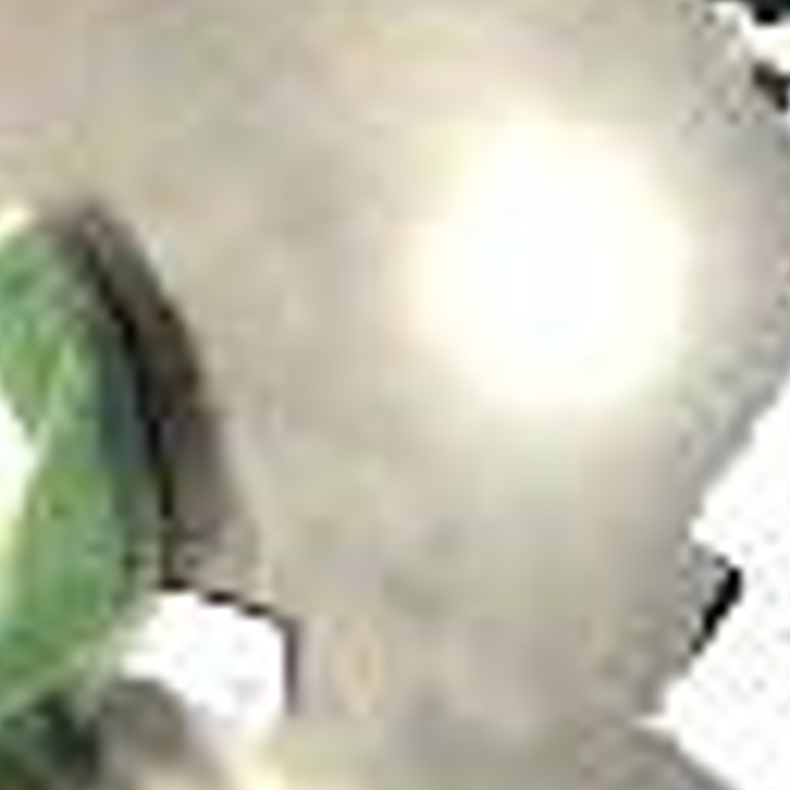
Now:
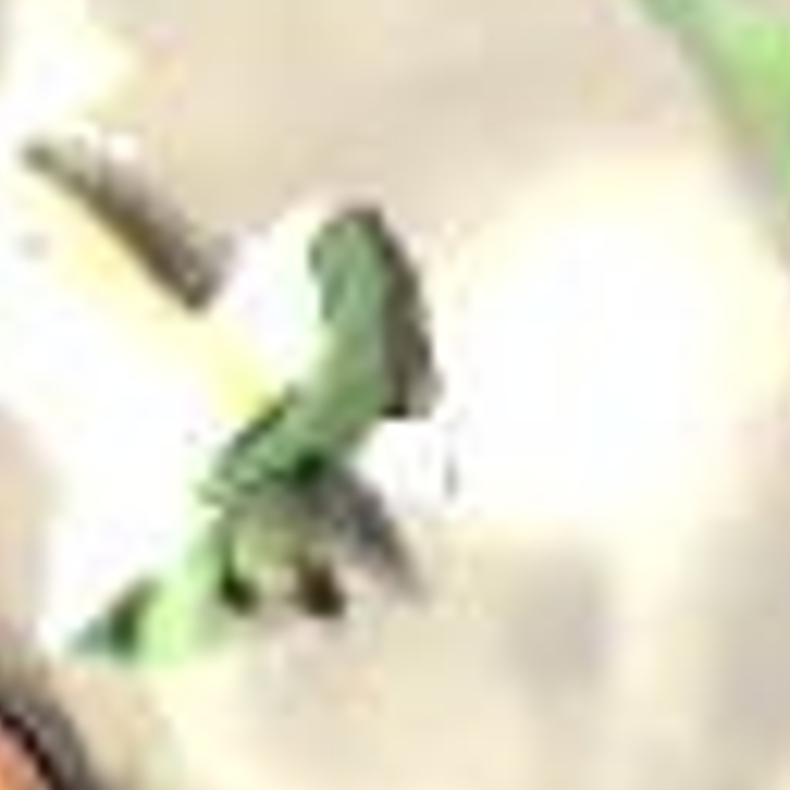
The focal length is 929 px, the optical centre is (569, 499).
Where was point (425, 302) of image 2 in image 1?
[191, 362]
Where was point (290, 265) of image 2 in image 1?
out of view
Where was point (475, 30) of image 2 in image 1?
out of view
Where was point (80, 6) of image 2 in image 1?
out of view
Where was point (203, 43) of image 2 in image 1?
out of view
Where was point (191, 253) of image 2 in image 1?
out of view
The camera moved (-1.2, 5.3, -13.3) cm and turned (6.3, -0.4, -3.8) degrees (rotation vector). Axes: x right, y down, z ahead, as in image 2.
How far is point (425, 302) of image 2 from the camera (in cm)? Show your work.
Match in image 1: (191, 362)
Lens distortion: too large to triangulate
Depth by eye ≈ 27.6 cm
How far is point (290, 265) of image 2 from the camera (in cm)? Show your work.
Match in image 1: out of view, so can't triangulate
Depth by eye ≈ 27.0 cm
